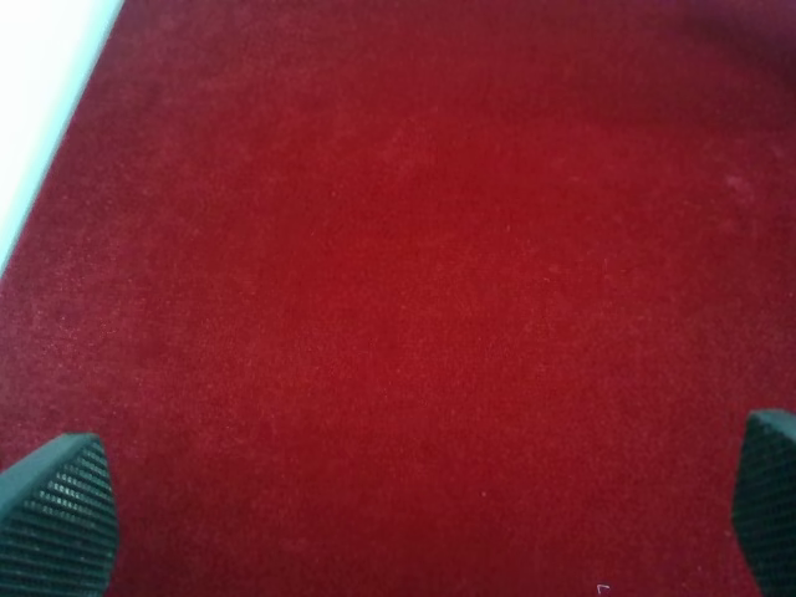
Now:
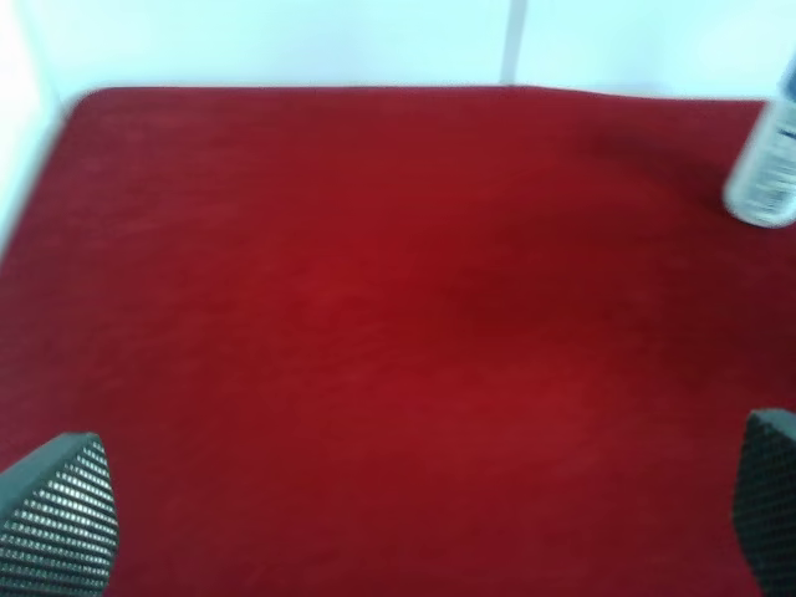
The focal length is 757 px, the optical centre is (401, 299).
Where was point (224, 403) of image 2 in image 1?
[293, 262]
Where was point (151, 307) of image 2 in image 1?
[222, 166]
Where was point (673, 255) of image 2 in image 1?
[771, 143]
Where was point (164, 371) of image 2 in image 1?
[235, 227]
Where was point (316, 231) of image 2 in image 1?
[391, 100]
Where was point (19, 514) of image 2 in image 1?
on the gripper
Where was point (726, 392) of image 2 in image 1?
out of view
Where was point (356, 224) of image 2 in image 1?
[433, 95]
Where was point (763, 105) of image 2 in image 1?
out of view
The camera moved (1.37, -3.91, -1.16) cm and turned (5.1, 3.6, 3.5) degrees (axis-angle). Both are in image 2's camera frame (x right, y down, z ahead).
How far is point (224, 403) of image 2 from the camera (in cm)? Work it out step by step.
Match in image 1: (293, 262)
Lens distortion: small
Corrected for the turn = (293, 262) rotated by (-5.1, -3.6, -3.5) degrees = (244, 338)
Parallax in y = 338 - 403 = -65 px
Pixels from centre = 338 - 299 = 39 px
Depth = (focal length · move down - pixels from centre · move ahead) / parallax = (757 · (-3.91) - 39 · (-1.16)) / (-65) = (-2959.87 - (-45.24)) / (-65) = -2914.63 / (-65) = 44.8 cm
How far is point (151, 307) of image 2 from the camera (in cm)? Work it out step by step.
Match in image 1: (222, 166)
Lens distortion: small
Corrected for the turn = (222, 166) rotated by (-5.1, -3.6, -3.5) degrees = (167, 246)
Parallax in y = 246 - 307 = -61 px
Pixels from centre = 246 - 299 = -53 px
Depth = (focal length · move down - pixels from centre · move ahead) / parallax = (757 · (-3.91) - (-53) · (-1.16)) / (-61) = (-2959.87 - 61.48) / (-61) = -3021.35 / (-61) = 49.5 cm
